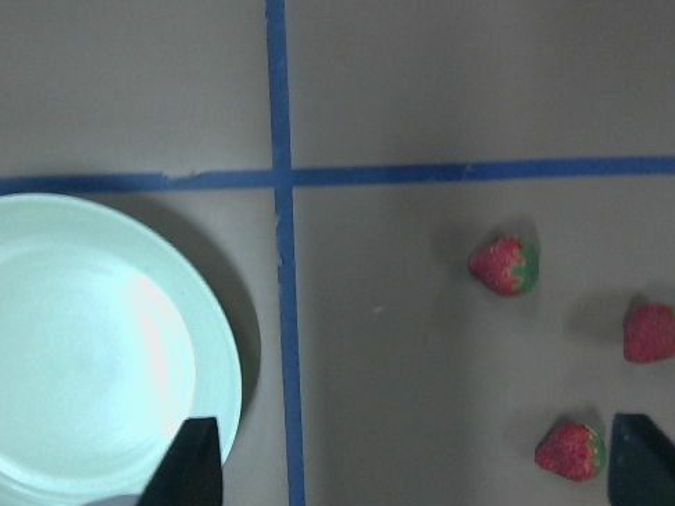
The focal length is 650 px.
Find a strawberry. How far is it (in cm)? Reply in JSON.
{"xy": [570, 452], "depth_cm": 36.4}
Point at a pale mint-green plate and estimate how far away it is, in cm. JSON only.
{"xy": [70, 339], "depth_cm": 36.2}
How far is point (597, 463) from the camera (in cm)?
36.4
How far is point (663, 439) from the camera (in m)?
0.130
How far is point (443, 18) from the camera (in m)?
0.334
